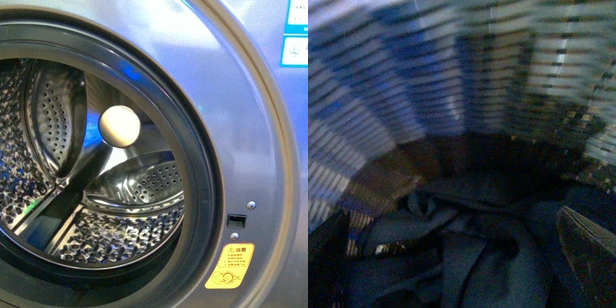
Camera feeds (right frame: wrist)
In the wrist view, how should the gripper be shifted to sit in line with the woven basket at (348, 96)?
left 6.2 centimeters; up 1.6 centimeters

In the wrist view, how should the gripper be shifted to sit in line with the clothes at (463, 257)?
right 2.8 centimeters; down 13.3 centimeters

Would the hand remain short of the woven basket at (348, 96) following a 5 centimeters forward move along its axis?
yes

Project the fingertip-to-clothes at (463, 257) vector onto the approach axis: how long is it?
about 8.5 centimeters

